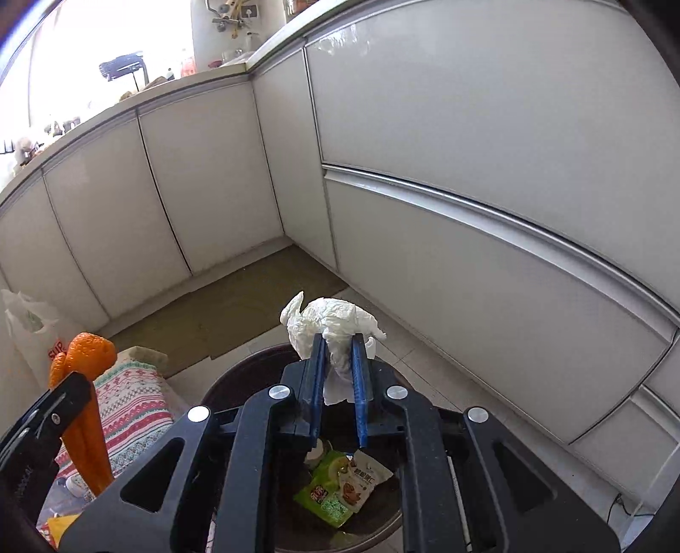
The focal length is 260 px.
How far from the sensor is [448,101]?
25.6 centimetres

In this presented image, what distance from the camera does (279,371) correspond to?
1.033ft

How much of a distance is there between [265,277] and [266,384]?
2.183 ft

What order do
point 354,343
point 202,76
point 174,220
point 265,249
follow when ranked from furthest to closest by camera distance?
point 265,249, point 174,220, point 202,76, point 354,343

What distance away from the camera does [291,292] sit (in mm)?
853

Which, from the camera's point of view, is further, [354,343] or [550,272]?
[550,272]

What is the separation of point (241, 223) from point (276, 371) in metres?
0.72

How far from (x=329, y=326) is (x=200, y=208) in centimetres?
85.4

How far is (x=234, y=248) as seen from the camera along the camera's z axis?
36.45 inches

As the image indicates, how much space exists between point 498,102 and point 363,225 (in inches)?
14.85

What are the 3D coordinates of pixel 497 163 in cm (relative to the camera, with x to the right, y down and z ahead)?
(18.5, -13.4, 24.8)

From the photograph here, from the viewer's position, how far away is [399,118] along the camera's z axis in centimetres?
33.4

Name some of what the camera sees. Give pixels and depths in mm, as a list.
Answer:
- green snack wrapper (322, 492): 328 mm
- crumpled white tissue (327, 318): 117 mm

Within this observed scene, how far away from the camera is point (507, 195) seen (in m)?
0.26

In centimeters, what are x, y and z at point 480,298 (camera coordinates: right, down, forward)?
(21.5, 3.2, 36.1)

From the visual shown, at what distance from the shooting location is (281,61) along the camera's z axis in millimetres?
486

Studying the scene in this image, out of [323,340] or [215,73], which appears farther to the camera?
[215,73]

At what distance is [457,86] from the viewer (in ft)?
0.76
